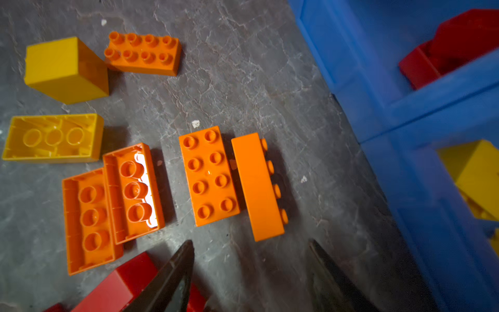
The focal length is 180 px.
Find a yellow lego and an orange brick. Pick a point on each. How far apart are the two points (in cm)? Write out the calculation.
Yellow lego: at (66, 72), depth ~ 13.2 cm
Orange brick: at (214, 198), depth ~ 12.7 cm
Difference across the image ~ 14.3 cm
Depth difference = 13.2 - 12.7 = 0.5 cm
Total distance = sqrt(difference across the image**2 + depth difference**2) = sqrt(14.3**2 + 0.5**2) = 14.3 cm
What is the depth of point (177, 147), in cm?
15.3
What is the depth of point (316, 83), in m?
0.165
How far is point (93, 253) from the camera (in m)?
0.130
